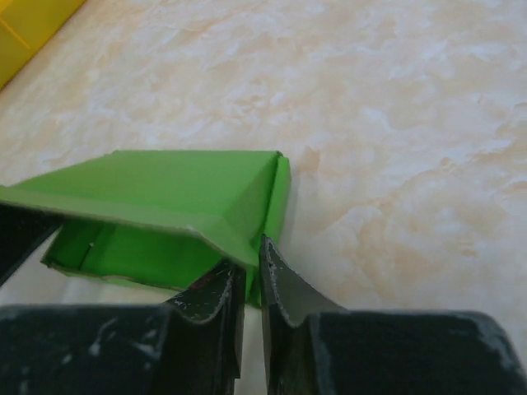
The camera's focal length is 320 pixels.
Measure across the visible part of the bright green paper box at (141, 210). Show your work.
Actual size ~ 8.1 cm
Edge pixels: (131, 282), (150, 151)
Size in the image = sqrt((150 - 131)**2 + (282 - 151)**2) = 132 px
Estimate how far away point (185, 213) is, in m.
0.114
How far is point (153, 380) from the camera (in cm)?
2.9
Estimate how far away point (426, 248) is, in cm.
16.1
